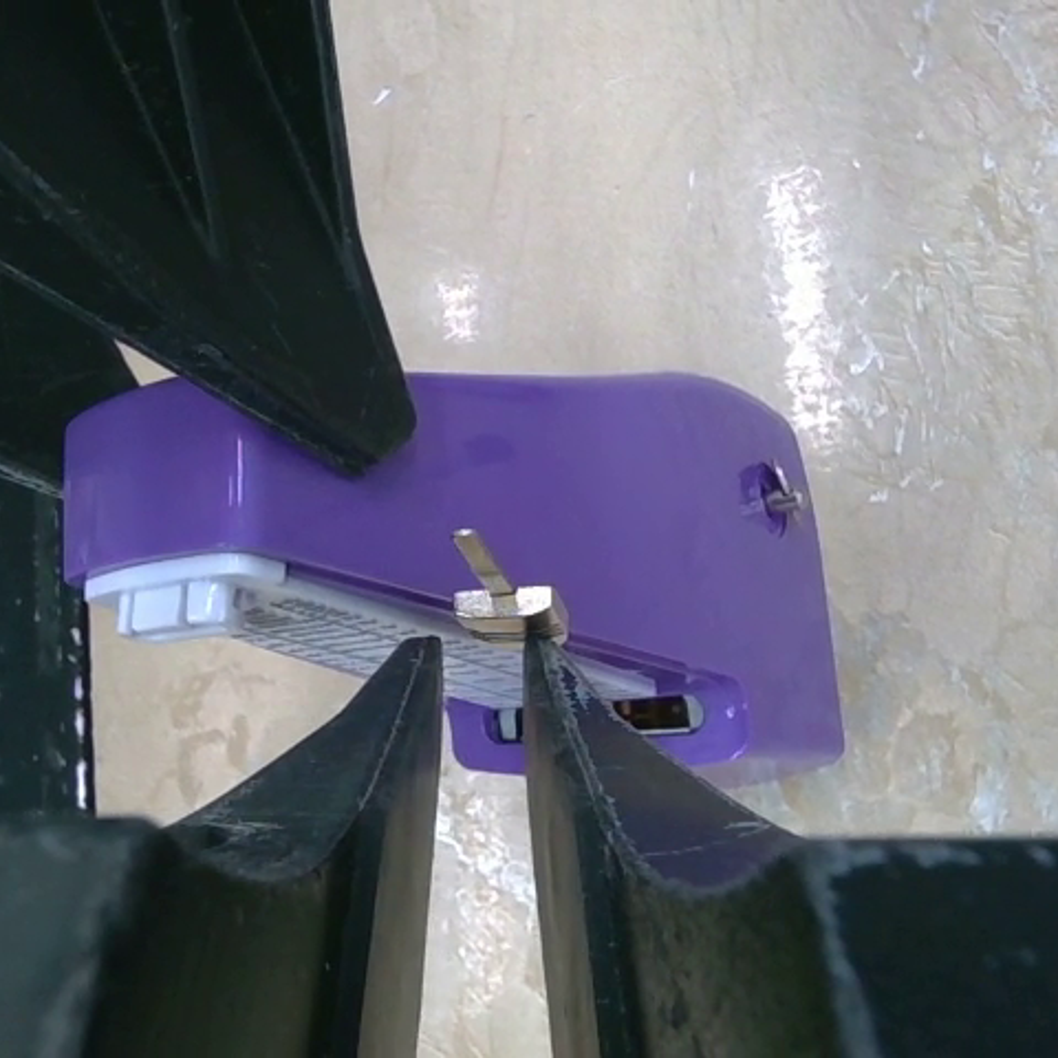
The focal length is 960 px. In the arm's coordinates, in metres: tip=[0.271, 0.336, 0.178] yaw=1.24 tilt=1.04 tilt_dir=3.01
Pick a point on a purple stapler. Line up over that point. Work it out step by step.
Purple stapler: pixel (627, 479)
Spot straight below the gripper: (645, 720)
Gap right in the picture ~ 0.018 m
Gap up in the picture ~ 0.045 m
Picture right, in the arm's axes = (cos(yaw), sin(yaw)) = (cos(1.24), sin(1.24)) = (0.325, 0.946)
Picture up, in the arm's axes = (-sin(yaw), cos(yaw)) = (-0.946, 0.325)
Move = gap right * picture right + gap up * picture up = 0.018 * (0.325, 0.946) + 0.045 * (-0.946, 0.325) = (-0.037, 0.032) m
Goal = tip + move = (0.271, 0.336) + (-0.037, 0.032) = (0.234, 0.368) m
Length of the move = sqrt((-0.037)**2 + 0.032**2) = 0.049 m
Lined up before the move (within 0.02 m)? 0.049 >= 0.02, so no
